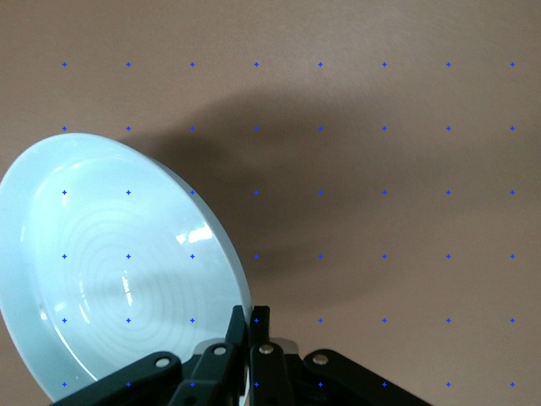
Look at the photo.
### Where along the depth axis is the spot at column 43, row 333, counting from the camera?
0.19 metres.

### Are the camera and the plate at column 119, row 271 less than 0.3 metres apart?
Yes.

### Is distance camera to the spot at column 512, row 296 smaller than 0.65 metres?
Yes.

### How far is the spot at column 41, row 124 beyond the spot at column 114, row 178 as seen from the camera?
0.09 metres.

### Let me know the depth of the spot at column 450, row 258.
0.26 metres.

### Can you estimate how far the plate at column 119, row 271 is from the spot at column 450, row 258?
0.24 metres.

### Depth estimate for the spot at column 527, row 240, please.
0.25 metres.

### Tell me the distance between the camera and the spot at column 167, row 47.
0.23 metres.

